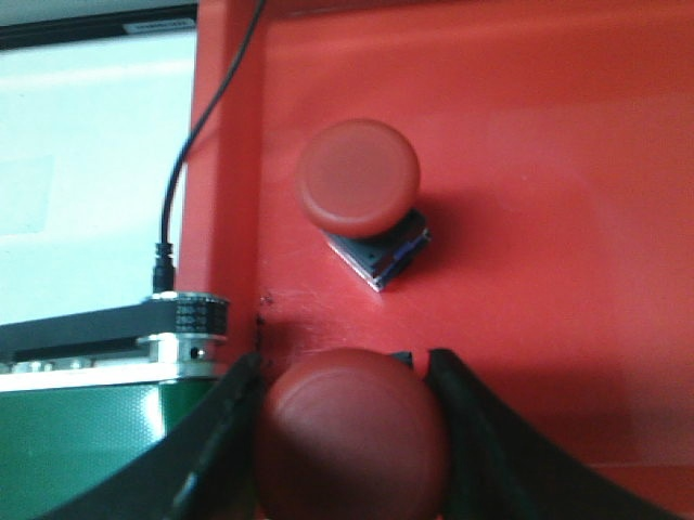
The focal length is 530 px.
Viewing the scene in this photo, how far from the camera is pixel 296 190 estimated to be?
0.17 m

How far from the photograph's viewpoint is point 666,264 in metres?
0.21

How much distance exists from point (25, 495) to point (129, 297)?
101 mm

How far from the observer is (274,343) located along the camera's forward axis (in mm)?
222

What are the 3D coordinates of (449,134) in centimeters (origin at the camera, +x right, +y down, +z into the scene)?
(4.9, -5.2, 24.7)

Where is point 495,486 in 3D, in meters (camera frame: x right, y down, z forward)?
(0.020, 0.032, 0.071)

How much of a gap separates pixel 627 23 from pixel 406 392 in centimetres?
24.0

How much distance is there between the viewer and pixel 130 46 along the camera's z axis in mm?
290

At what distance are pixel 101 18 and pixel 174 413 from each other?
23.8 centimetres

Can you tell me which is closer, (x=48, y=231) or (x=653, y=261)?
(x=653, y=261)

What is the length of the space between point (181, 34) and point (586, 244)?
0.23m

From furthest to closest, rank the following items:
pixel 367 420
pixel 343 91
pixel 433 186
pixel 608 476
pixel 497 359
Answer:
pixel 343 91 > pixel 433 186 > pixel 497 359 > pixel 608 476 > pixel 367 420

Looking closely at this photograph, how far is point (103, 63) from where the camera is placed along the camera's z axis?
0.946 ft

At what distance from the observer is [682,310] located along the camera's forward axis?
0.684ft

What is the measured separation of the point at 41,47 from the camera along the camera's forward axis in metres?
0.30

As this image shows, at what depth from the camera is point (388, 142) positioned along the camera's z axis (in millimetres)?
165

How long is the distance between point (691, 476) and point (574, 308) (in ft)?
0.22

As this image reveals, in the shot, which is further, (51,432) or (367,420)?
(51,432)

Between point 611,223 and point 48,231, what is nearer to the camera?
point 611,223

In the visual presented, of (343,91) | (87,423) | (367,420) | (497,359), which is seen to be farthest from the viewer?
(343,91)

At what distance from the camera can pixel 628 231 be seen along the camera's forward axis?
22.2 centimetres

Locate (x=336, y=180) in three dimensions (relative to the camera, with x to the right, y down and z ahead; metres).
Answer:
(-0.002, -0.021, 0.163)

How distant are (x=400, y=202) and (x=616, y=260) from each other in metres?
0.11
